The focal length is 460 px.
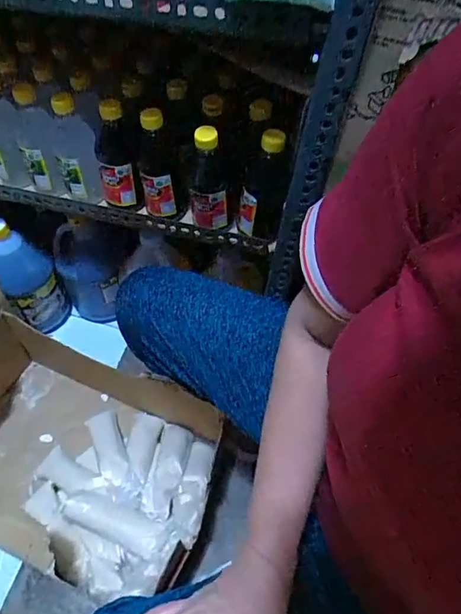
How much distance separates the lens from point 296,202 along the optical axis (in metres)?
0.596

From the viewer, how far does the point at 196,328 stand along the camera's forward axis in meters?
0.562

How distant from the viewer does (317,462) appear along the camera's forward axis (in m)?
0.413

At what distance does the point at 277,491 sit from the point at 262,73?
436mm

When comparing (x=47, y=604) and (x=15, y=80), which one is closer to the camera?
(x=15, y=80)

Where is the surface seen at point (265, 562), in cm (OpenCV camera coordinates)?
(2.7, 20.5, 39.3)

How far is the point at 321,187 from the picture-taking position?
562 mm

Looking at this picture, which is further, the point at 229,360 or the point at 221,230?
the point at 221,230

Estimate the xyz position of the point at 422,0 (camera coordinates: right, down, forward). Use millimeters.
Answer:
(162, -259, 385)

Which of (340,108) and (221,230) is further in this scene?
(221,230)

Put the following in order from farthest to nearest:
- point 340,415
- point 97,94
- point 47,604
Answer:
point 47,604 > point 97,94 > point 340,415

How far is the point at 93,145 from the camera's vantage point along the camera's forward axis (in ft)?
1.990

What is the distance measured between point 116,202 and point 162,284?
0.185m

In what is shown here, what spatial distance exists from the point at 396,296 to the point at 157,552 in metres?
0.570

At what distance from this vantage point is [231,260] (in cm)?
72.4

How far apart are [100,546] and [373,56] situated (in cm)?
73.9

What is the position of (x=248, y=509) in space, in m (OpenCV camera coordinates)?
(0.029, 0.350, 0.834)

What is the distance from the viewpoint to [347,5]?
387mm

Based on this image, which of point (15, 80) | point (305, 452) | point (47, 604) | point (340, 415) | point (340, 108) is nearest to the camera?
point (340, 415)

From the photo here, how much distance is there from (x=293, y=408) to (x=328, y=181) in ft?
0.912

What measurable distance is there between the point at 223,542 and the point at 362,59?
29.48 inches

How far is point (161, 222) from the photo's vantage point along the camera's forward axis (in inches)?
27.29

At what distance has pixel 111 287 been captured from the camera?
0.940 m
